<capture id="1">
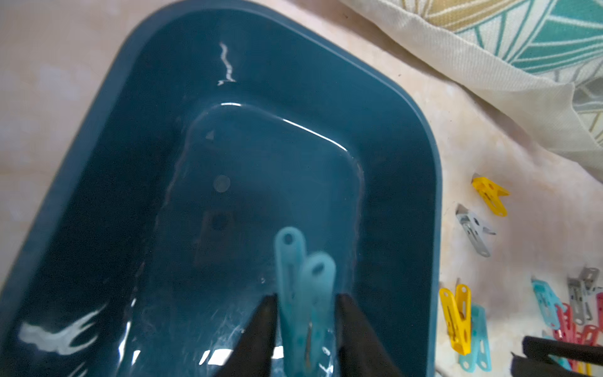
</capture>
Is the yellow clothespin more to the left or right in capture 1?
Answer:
Right
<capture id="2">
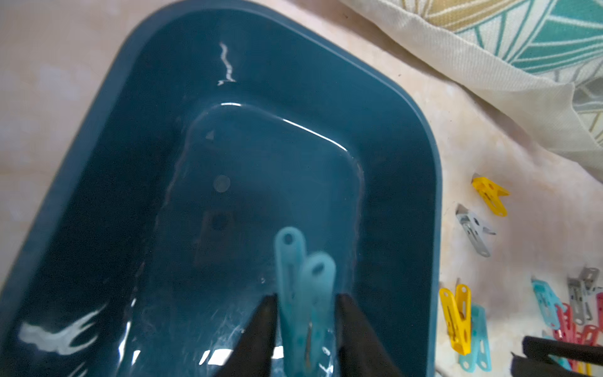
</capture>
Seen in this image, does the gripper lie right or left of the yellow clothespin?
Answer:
Left
